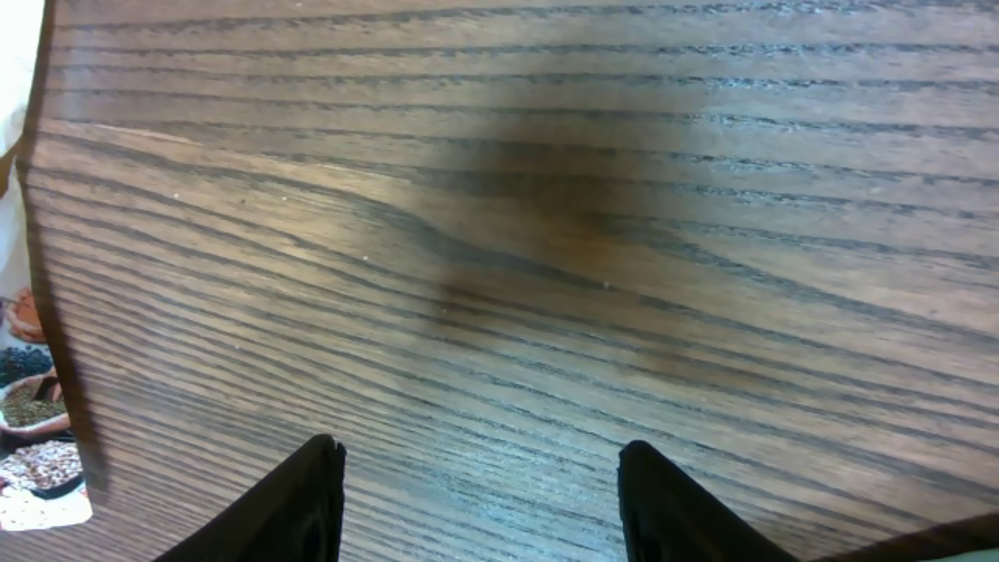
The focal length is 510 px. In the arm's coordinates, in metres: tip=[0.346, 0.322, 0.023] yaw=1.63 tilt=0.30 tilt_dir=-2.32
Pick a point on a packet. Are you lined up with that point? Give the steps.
Packet: at (42, 489)
Going straight down, the gripper lands at: (520, 396)
Offset right in the image ≈ -0.140 m
Offset up in the image ≈ -0.040 m
Image right, in the arm's axes = (cos(yaw), sin(yaw)) = (cos(1.63), sin(1.63)) = (-0.059, 0.998)
Image up, in the arm's axes = (-sin(yaw), cos(yaw)) = (-0.998, -0.059)
Move = offset right * image right + offset up * image up = -0.140 * (-0.059, 0.998) + (-0.040) * (-0.998, -0.059) = (0.048, -0.137) m
New position = tip + move = (0.346, 0.322) + (0.048, -0.137) = (0.394, 0.185) m
Length of the move = sqrt(0.048^2 + (-0.137)^2) = 0.145 m
Lined up (within 0.02 m)? 0.145 >= 0.02, so no
